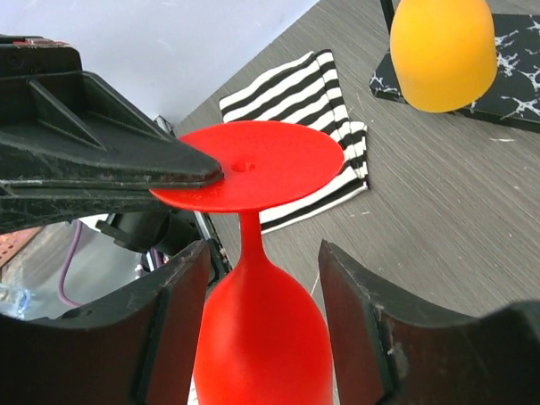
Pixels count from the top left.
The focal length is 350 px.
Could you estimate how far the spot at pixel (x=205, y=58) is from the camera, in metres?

Its depth is about 0.699m.

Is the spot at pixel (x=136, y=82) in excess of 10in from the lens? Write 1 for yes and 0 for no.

1

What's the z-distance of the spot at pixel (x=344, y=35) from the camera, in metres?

The depth is 0.580m.

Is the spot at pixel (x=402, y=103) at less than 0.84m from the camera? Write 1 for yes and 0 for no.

1

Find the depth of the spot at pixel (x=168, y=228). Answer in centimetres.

That's 50.9cm.

